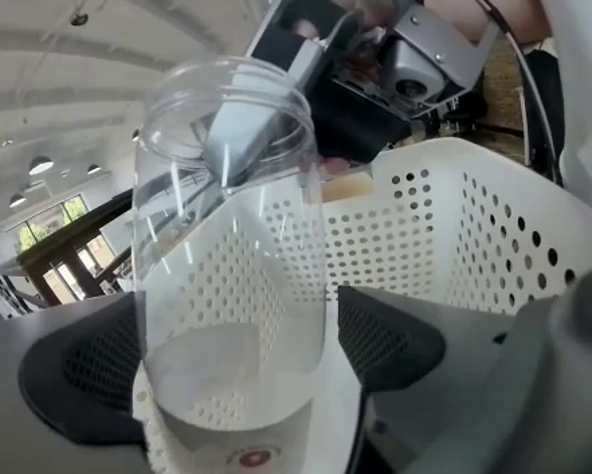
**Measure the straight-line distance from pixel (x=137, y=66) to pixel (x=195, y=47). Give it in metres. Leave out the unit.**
1.50

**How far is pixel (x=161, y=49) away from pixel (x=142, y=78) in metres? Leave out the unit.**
1.15

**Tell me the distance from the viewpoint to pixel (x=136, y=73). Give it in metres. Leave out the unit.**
2.68

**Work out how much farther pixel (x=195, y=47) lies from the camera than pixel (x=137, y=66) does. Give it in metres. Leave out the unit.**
0.64

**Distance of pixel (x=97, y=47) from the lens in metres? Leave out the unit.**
1.34

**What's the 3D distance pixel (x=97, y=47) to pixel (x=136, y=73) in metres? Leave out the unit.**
1.51

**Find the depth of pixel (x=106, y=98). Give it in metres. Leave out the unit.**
2.66

